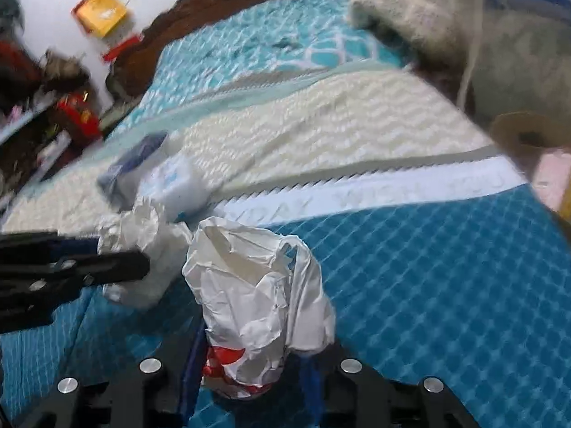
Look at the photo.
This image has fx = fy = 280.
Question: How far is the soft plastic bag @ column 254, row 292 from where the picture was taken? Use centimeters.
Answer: 10cm.

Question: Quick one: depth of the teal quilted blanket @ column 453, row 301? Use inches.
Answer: 5in.

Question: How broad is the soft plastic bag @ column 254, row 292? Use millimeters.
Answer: 43mm.

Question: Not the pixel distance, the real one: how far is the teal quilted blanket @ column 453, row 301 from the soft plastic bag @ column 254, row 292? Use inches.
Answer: 4in.

